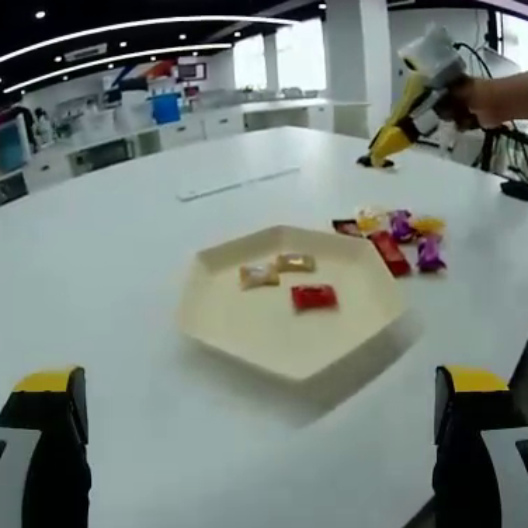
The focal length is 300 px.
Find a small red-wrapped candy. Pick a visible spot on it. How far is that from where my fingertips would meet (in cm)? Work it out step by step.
Where the fingertips would meet: at (252, 357), depth ≈ 12.4 cm
Small red-wrapped candy: at (306, 295), depth ≈ 28.0 cm
Forward = object depth - fingertip depth = 28.0 - 12.4 = 15.6 cm
Right of the fingertips ≈ 4.9 cm
Down from the fingertips ≈ 0.0 cm
Straight-line distance = √(forward² + right² + down²) = √(15.6² + 4.9² + 0.0²) = 16.4 cm
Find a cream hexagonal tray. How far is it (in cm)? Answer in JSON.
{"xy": [253, 326], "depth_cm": 26.1}
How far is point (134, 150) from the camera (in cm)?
301.4
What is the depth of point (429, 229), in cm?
35.2
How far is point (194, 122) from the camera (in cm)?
236.7
